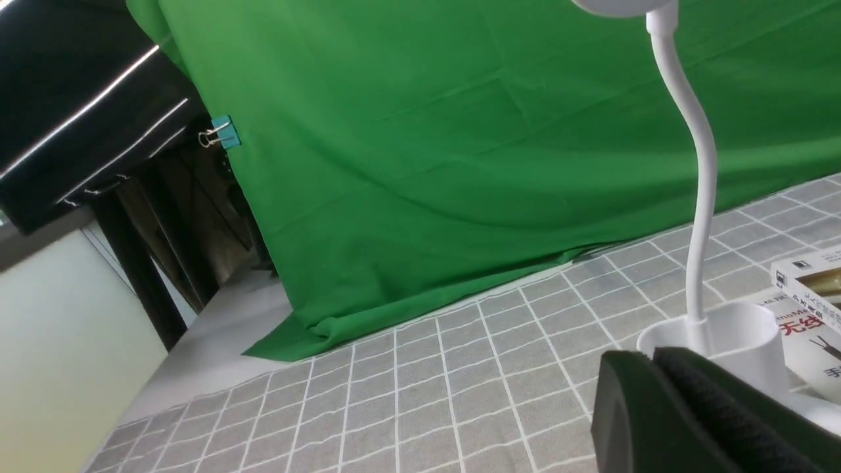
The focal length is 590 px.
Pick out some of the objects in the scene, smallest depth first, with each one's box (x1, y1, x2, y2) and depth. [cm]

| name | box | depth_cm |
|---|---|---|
| white desk lamp | [572, 0, 841, 435] | 32.2 |
| white cardboard box | [742, 288, 841, 403] | 39.0 |
| white cardboard box | [771, 246, 841, 334] | 40.4 |
| green cloth | [129, 0, 841, 360] | 64.5 |
| blue binder clip | [198, 115, 241, 150] | 66.2 |

